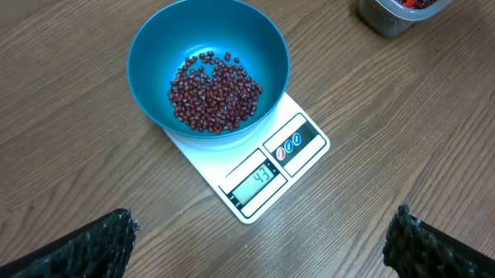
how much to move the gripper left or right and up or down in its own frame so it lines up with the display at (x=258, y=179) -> Left 0.9 cm, down 12.5 cm
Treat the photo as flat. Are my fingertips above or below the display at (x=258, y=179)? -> Below
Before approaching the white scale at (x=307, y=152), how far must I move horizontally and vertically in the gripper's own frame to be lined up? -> Right 5.4 cm, down 10.6 cm
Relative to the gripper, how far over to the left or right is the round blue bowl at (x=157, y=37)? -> Left 12.3 cm
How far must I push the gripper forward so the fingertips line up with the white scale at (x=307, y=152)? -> 22.7 cm
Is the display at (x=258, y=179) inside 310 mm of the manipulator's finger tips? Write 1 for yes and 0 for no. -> 1
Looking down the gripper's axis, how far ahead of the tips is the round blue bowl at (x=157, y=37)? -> 24.6 cm
